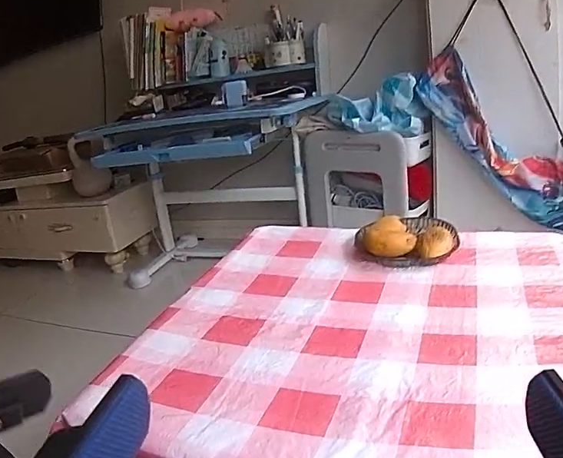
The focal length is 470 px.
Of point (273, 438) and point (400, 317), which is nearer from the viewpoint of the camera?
point (273, 438)

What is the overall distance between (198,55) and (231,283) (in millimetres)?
1317

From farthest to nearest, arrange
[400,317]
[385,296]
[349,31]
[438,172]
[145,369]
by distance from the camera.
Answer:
[349,31] → [438,172] → [385,296] → [400,317] → [145,369]

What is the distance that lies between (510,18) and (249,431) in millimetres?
1334

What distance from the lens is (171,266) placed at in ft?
5.90

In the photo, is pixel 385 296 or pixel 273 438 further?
pixel 385 296

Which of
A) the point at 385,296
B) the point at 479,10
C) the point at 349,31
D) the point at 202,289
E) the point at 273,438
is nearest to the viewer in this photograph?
the point at 273,438

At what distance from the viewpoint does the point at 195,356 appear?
17.77 inches

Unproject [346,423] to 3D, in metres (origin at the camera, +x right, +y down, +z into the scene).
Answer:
(0.047, 0.148, 0.337)

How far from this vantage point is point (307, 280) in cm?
58.6

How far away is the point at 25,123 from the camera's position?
2.17 m

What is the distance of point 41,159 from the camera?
1.83 metres

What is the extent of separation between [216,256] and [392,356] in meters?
1.44

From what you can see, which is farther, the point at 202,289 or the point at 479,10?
the point at 479,10

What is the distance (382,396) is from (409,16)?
57.40 inches

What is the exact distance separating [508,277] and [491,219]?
0.95m

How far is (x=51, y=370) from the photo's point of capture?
1197 millimetres

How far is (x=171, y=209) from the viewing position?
1989mm

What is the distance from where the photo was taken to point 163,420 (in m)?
0.36

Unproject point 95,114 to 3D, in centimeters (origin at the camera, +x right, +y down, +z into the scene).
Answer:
(-86.1, -52.7, 201.3)

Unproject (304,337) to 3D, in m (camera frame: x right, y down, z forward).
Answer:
(0.022, 0.108, 0.464)

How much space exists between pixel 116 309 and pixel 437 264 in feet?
3.97

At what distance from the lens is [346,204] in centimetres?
152.9
